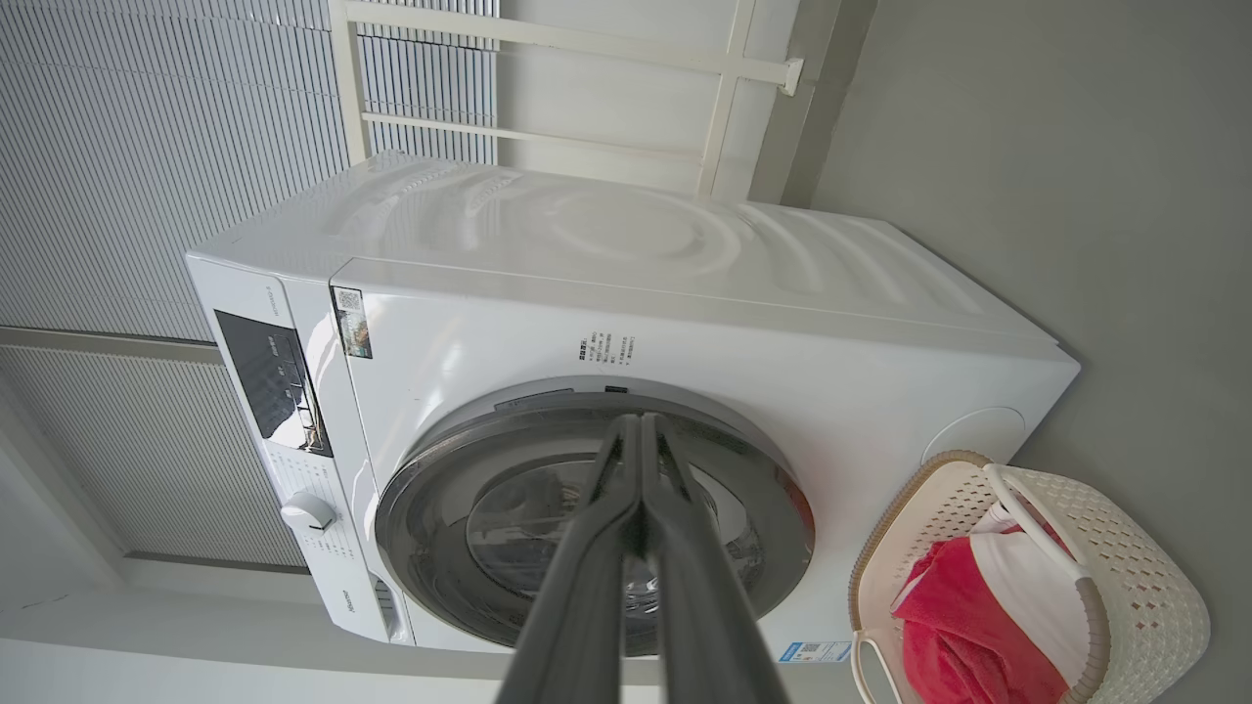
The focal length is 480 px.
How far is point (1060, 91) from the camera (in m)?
0.50
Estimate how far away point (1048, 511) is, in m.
0.36
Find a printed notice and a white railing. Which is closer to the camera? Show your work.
Printed notice: at (606, 348), depth ≈ 42.5 cm
White railing: at (728, 65), depth ≈ 104.9 cm
Compare the depths: 42.5 < 104.9
Closer to the camera: printed notice
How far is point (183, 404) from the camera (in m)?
1.65
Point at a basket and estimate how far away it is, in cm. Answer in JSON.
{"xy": [1140, 599], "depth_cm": 30.5}
